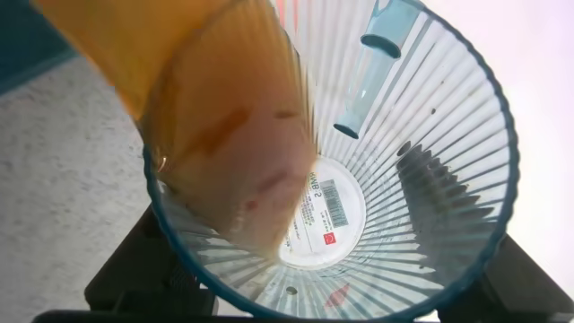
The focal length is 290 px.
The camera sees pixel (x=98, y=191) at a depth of 27.0 centimetres.
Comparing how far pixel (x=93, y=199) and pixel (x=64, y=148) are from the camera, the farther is pixel (x=93, y=199).
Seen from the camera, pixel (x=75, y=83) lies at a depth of 21.9 centimetres.
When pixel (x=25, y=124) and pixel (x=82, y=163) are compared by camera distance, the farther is pixel (x=82, y=163).
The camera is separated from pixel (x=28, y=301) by 24.4 centimetres.
